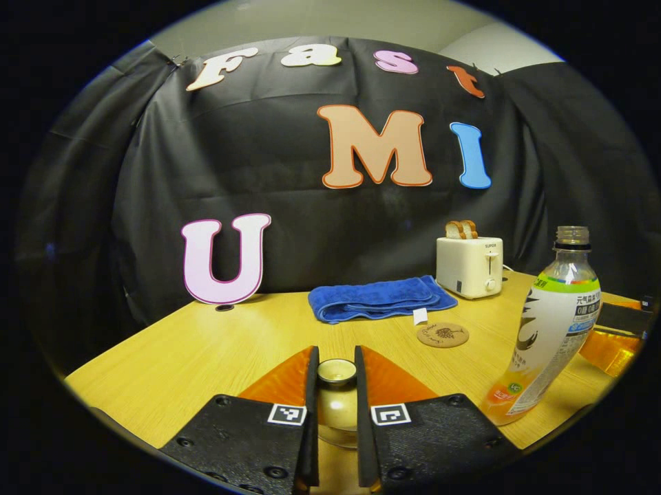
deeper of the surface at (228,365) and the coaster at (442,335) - the coaster at (442,335)
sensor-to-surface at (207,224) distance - 63.0 centimeters
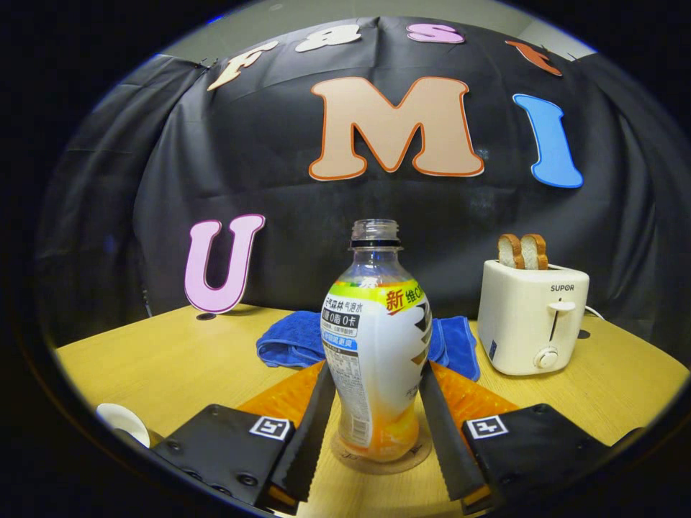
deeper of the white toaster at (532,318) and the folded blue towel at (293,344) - the folded blue towel
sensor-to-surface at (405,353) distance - 9.3 centimeters
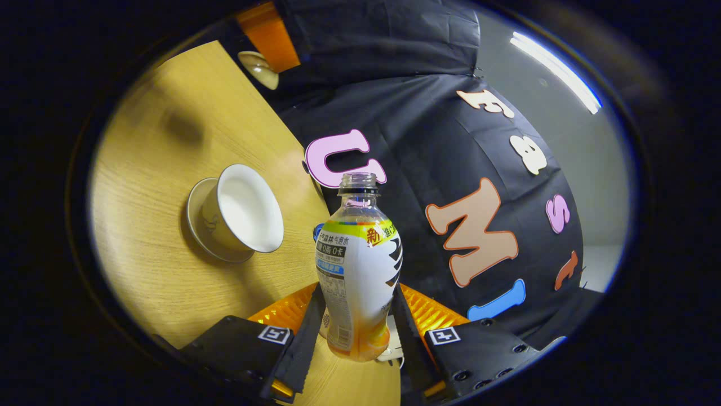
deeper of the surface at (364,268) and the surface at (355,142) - the surface at (355,142)
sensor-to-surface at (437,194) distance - 62.6 centimeters
